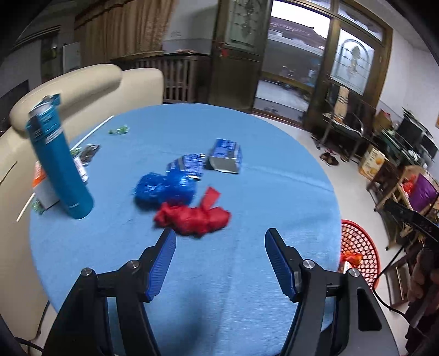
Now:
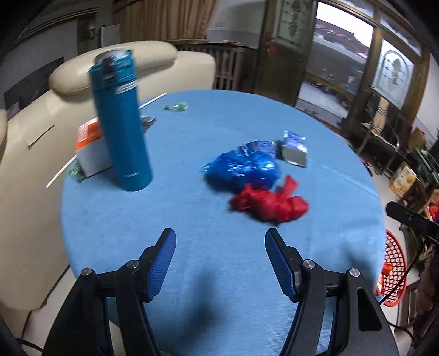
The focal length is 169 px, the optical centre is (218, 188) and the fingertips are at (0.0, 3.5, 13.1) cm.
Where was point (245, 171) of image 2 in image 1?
[159, 191]
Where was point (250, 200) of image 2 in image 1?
[167, 217]
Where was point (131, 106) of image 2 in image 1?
[62, 149]
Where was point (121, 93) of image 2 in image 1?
[50, 142]
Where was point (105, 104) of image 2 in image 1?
[41, 152]
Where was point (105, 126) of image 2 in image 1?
[46, 168]
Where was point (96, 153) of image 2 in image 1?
[48, 189]
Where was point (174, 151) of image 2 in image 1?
[112, 176]
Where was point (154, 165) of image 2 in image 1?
[94, 193]
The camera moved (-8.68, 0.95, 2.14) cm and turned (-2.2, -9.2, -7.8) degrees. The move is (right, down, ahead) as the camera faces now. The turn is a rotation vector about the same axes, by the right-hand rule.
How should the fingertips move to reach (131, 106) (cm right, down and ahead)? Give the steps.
Match in image 1: (62, 149)
Lens distortion: too large to triangulate
Depth ≈ 16.6 cm
Right of the camera ≈ -10.5 cm
Down from the camera ≈ -9.9 cm
Offset = (right, down, depth) − fingertips = (-10.5, -9.9, 16.6) − (0.0, 3.5, 13.1) = (-10.5, -13.4, 3.5) cm
If I closed now, would that point be between the fingertips? no
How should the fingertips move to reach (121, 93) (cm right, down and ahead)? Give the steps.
Match in image 1: (50, 142)
Lens distortion: too large to triangulate
Depth ≈ 14.4 cm
Right of the camera ≈ -10.9 cm
Down from the camera ≈ -10.6 cm
Offset = (right, down, depth) − fingertips = (-10.9, -10.6, 14.4) − (0.0, 3.5, 13.1) = (-10.9, -14.1, 1.3) cm
If I closed now, would that point be between the fingertips? no
